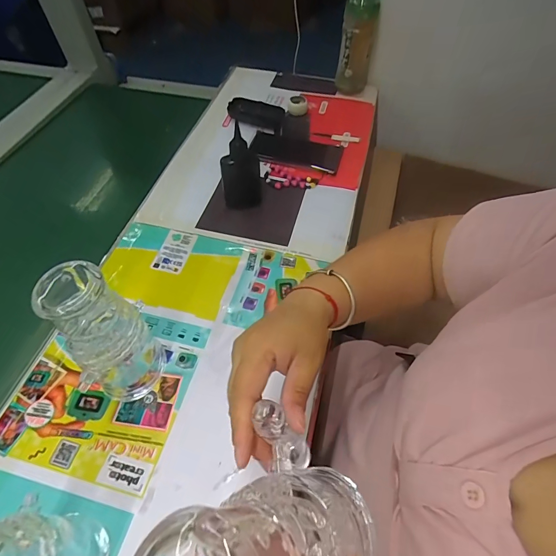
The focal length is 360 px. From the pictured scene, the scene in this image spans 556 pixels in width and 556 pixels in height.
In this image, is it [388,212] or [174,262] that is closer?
[174,262]

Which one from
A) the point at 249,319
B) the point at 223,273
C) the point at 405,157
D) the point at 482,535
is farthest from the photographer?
the point at 405,157

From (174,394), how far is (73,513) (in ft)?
0.449

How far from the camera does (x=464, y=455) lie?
241 millimetres

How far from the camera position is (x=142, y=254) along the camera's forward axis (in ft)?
1.718

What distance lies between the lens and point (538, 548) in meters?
0.201

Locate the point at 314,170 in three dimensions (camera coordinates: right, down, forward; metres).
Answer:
(0.064, -0.187, 0.625)

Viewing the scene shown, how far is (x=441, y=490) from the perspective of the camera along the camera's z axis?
9.65 inches

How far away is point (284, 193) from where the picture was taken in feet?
1.952

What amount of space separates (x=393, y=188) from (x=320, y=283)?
0.610 m

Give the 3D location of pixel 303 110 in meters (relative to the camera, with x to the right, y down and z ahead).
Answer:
(0.052, -0.337, 0.722)

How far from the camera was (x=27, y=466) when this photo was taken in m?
0.363

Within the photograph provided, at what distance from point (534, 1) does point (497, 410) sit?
0.724m

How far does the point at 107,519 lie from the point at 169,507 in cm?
5.9

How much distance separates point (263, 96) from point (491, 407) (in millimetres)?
716

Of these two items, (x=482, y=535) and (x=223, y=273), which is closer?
(x=482, y=535)

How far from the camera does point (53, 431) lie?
0.382m

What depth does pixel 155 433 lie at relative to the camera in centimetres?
38.4

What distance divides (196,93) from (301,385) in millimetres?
824

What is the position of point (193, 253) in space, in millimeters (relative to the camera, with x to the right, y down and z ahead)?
(-124, -36, 524)

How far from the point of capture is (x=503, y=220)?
0.309 meters

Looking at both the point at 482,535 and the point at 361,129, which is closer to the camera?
the point at 482,535

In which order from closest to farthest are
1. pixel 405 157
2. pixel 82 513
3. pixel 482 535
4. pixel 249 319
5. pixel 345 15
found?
pixel 482 535, pixel 82 513, pixel 249 319, pixel 345 15, pixel 405 157
